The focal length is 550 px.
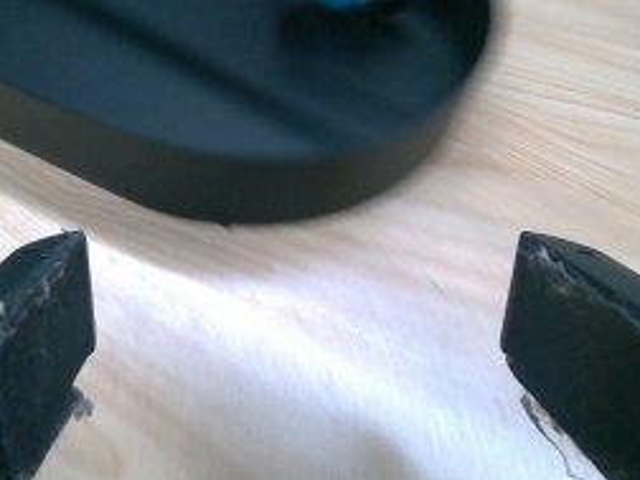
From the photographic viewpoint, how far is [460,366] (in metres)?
0.143

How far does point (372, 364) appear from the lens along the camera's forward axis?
14.0 cm

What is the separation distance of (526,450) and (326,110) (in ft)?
0.366

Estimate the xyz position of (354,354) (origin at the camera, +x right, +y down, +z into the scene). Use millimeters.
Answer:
(8, 29, 140)

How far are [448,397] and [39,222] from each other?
0.118 metres

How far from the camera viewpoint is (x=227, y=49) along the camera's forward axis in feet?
0.617

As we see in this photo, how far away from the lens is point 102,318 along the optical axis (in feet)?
0.442

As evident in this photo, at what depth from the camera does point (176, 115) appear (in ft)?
0.555

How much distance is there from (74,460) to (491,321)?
4.27 inches

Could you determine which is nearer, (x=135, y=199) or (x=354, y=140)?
(x=135, y=199)

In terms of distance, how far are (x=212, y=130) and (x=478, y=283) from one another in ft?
0.294

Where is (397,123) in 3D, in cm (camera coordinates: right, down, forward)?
(2.4, -3.8, 18.2)

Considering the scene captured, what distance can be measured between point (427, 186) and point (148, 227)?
0.084 m

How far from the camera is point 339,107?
0.595 feet

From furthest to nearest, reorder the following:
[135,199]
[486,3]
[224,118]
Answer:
[486,3] > [224,118] > [135,199]

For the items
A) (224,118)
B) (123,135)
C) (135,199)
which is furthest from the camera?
(224,118)

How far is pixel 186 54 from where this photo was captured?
0.603 ft

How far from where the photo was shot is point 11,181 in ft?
0.501

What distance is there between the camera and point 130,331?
13.4cm

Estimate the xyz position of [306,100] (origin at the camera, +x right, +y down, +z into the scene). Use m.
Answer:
(-0.005, -0.045, 0.180)

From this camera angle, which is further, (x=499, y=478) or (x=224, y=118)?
(x=224, y=118)

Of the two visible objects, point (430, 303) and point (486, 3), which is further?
point (486, 3)

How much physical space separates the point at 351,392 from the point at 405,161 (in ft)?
0.211
